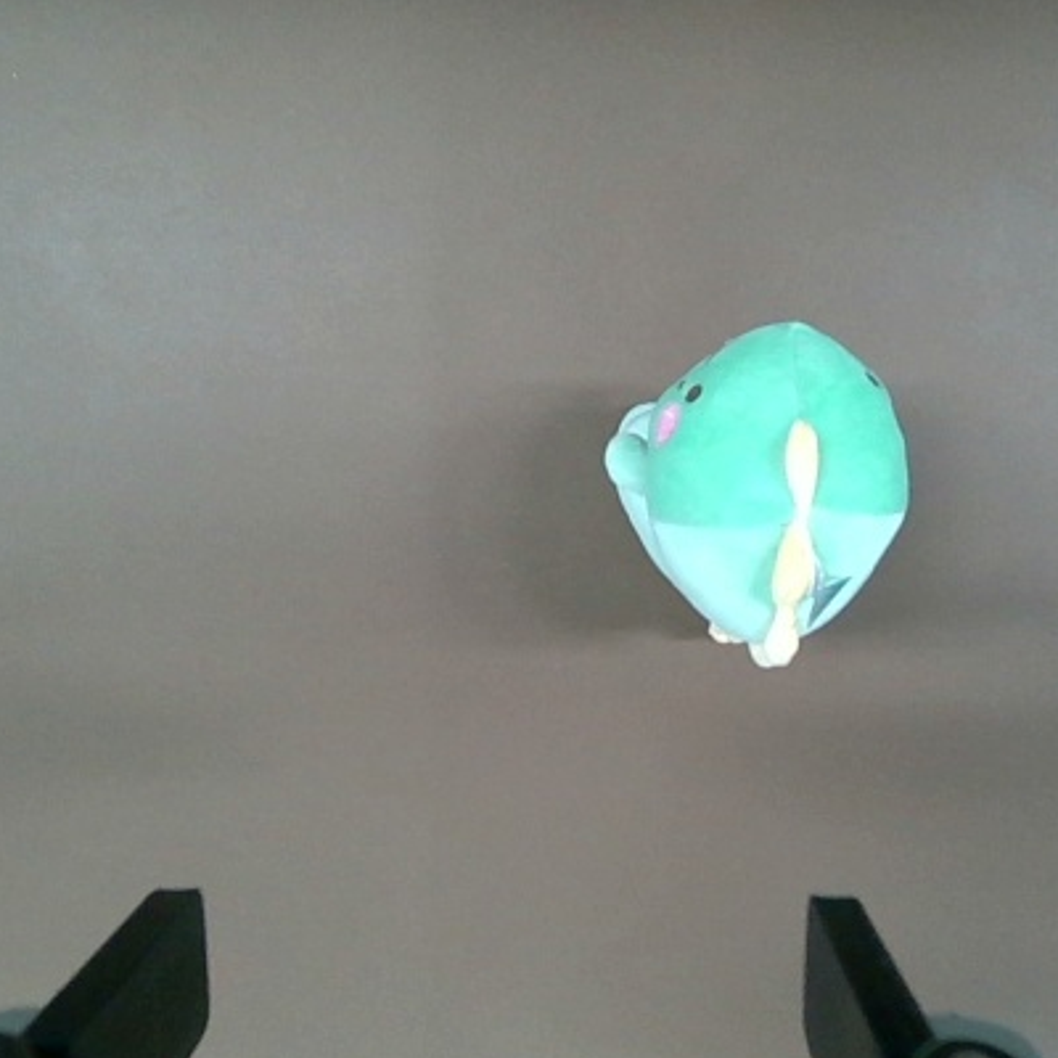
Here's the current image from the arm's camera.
Can I get the width of the plush dinosaur, in cm? Just the number.
11.1
